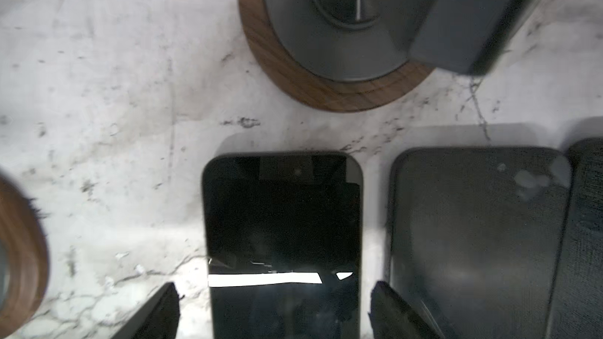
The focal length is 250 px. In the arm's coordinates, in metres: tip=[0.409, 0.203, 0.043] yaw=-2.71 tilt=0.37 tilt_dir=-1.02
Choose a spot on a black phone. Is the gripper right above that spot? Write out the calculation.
Black phone: pixel (282, 236)
Spot straight below the gripper: (272, 265)
Offset right in the image ≈ 0.004 m
Offset up in the image ≈ 0.014 m
Image right, in the arm's axes = (cos(yaw), sin(yaw)) = (cos(-2.71), sin(-2.71)) = (-0.908, -0.418)
Image up, in the arm's axes = (-sin(yaw), cos(yaw)) = (0.418, -0.908)
Move = offset right * image right + offset up * image up = 0.004 * (-0.908, -0.418) + 0.014 * (0.418, -0.908) = (0.002, -0.014) m
Goal = tip + move = (0.409, 0.203) + (0.002, -0.014) = (0.411, 0.189) m
Length of the move = sqrt(0.002^2 + (-0.014)^2) = 0.014 m
Lined up (within 0.02 m)? 0.014 < 0.02, so yes
